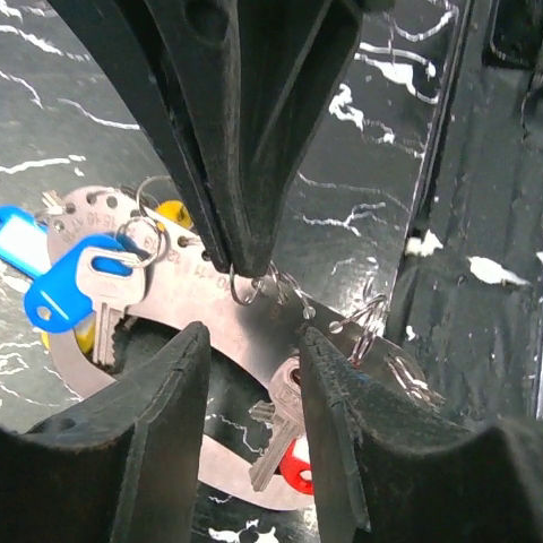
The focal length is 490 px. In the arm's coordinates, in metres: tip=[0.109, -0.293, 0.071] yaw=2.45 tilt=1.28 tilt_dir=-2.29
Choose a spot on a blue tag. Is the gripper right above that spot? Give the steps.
Blue tag: at (10, 231)
Where the gripper would land: (246, 352)
Gap right in the image ≈ -0.098 m
Gap up in the image ≈ 0.056 m
Image right, in the arm's axes = (cos(yaw), sin(yaw)) = (cos(2.45), sin(2.45)) = (-0.770, 0.638)
Image up, in the arm's axes = (-sin(yaw), cos(yaw)) = (-0.638, -0.770)
Move = gap right × image right + gap up × image up = -0.098 × (-0.770, 0.638) + 0.056 × (-0.638, -0.770) = (0.040, -0.106) m
Target = tip + move = (0.109, -0.293) + (0.040, -0.106) = (0.149, -0.399) m
Distance to move = √(0.040² + (-0.106)²) = 0.113 m
Lined up (within 0.02 m)? 0.113 ≥ 0.02, so no
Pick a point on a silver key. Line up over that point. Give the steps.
Silver key: at (114, 291)
Where the gripper would land: (246, 352)
Gap right in the image ≈ -0.048 m
Gap up in the image ≈ 0.022 m
Image right, in the arm's axes = (cos(yaw), sin(yaw)) = (cos(2.45), sin(2.45)) = (-0.770, 0.638)
Image up, in the arm's axes = (-sin(yaw), cos(yaw)) = (-0.638, -0.770)
Move = gap right × image right + gap up × image up = -0.048 × (-0.770, 0.638) + 0.022 × (-0.638, -0.770) = (0.023, -0.048) m
Target = tip + move = (0.109, -0.293) + (0.023, -0.048) = (0.132, -0.341) m
Distance to move = √(0.023² + (-0.048)²) = 0.053 m
Lined up before moving (within 0.02 m)? 0.053 ≥ 0.02, so no
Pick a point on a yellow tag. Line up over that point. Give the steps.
Yellow tag: at (171, 209)
Where the gripper would land: (246, 352)
Gap right in the image ≈ -0.029 m
Gap up in the image ≈ 0.051 m
Image right, in the arm's axes = (cos(yaw), sin(yaw)) = (cos(2.45), sin(2.45)) = (-0.770, 0.638)
Image up, in the arm's axes = (-sin(yaw), cos(yaw)) = (-0.638, -0.770)
Move = gap right × image right + gap up × image up = -0.029 × (-0.770, 0.638) + 0.051 × (-0.638, -0.770) = (-0.010, -0.058) m
Target = tip + move = (0.109, -0.293) + (-0.010, -0.058) = (0.099, -0.351) m
Distance to move = √((-0.010)² + (-0.058)²) = 0.059 m
Lined up before moving (within 0.02 m)? 0.059 ≥ 0.02, so no
